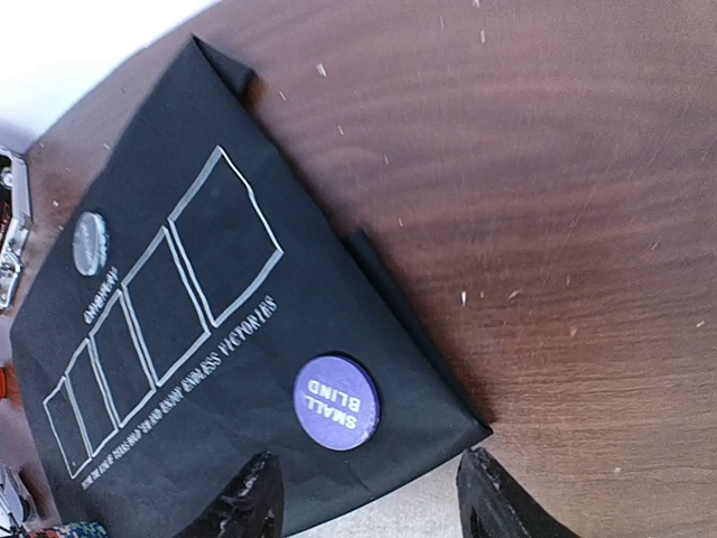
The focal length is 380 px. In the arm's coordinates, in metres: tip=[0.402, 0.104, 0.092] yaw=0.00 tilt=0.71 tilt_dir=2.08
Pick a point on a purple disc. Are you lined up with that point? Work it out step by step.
Purple disc: pixel (337, 406)
Where the gripper would land if lowered vertically: (431, 421)
Gap right in the picture ≈ -0.045 m
Gap up in the picture ≈ 0.005 m
Picture right, in the arm's axes = (cos(yaw), sin(yaw)) = (cos(0.00), sin(0.00)) = (1.000, 0.000)
Picture up, in the arm's axes = (-sin(yaw), cos(yaw)) = (0.000, 1.000)
Move = gap right * picture right + gap up * picture up = -0.045 * (1.000, 0.000) + 0.005 * (0.000, 1.000) = (-0.045, 0.005) m
Goal = tip + move = (0.402, 0.104) + (-0.045, 0.005) = (0.357, 0.109) m
Distance to move = sqrt((-0.045)^2 + 0.005^2) = 0.045 m
Lined up (within 0.02 m)? 0.045 >= 0.02, so no
